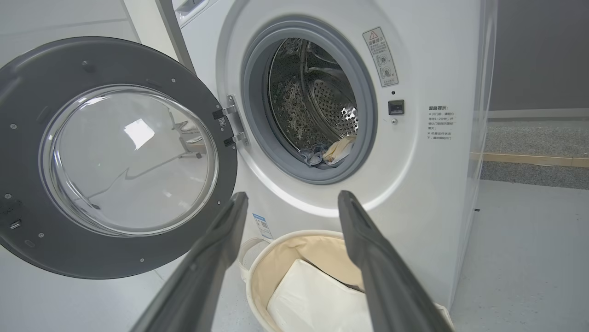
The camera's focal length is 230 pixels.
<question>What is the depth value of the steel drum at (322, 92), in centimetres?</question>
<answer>77.8 cm.</answer>
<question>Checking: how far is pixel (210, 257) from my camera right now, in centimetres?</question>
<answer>7.0 cm.</answer>
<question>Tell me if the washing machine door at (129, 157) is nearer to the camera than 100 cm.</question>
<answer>Yes.</answer>
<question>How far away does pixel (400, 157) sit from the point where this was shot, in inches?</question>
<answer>14.5 in.</answer>
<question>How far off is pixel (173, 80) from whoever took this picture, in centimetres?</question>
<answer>47.9 cm.</answer>
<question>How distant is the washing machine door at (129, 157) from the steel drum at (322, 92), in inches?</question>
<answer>23.2 in.</answer>
